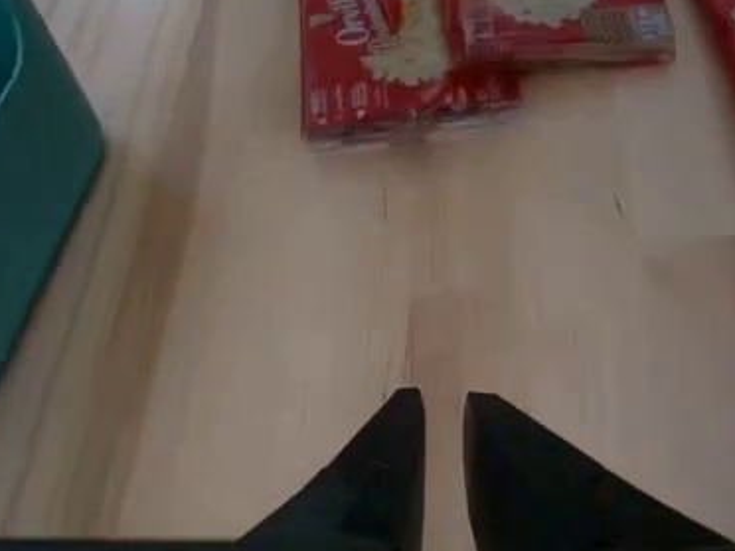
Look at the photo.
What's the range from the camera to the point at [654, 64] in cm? about 29.7 cm
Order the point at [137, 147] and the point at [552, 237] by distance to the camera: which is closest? the point at [552, 237]
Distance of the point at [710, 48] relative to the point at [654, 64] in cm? about 2.6 cm
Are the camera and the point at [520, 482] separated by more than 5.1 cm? yep
